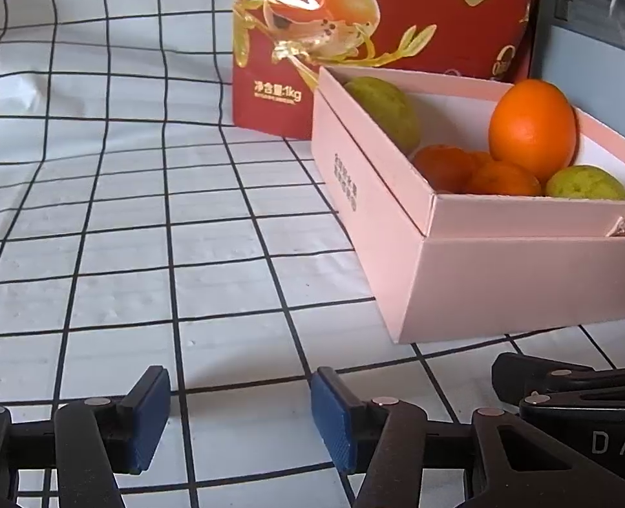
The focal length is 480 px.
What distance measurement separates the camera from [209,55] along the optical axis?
1.312 feet

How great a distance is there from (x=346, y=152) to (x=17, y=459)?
219mm

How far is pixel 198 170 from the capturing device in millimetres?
320

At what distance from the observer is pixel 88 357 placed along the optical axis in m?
0.174

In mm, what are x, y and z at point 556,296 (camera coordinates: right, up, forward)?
(112, -18, 199)

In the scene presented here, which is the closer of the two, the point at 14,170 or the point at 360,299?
the point at 360,299

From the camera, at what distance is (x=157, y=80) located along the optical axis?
361 millimetres

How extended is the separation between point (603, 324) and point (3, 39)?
0.467m

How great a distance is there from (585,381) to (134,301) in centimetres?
18.1

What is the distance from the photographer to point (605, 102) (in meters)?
0.331

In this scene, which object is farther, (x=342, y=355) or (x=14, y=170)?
(x=14, y=170)

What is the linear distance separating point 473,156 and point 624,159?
11.7 centimetres

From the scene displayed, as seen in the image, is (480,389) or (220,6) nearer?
(480,389)

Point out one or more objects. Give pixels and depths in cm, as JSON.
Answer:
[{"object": "pink box", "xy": [553, 278], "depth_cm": 19.2}, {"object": "white checked cloth", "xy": [11, 240], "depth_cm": 23.4}]

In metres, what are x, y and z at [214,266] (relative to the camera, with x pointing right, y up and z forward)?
(-0.047, -0.006, 0.232)

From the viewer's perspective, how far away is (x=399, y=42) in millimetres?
329

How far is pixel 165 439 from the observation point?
0.148 meters

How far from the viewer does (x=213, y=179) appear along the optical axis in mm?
309
